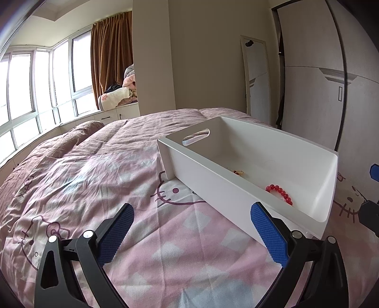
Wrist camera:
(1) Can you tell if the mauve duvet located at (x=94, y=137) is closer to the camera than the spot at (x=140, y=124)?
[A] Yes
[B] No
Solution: A
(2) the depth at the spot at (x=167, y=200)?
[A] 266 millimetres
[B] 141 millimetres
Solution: A
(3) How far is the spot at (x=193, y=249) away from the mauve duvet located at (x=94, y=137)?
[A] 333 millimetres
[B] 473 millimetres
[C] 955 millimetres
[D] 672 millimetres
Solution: D
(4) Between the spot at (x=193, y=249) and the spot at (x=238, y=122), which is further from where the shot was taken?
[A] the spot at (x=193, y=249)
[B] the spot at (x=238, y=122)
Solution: B
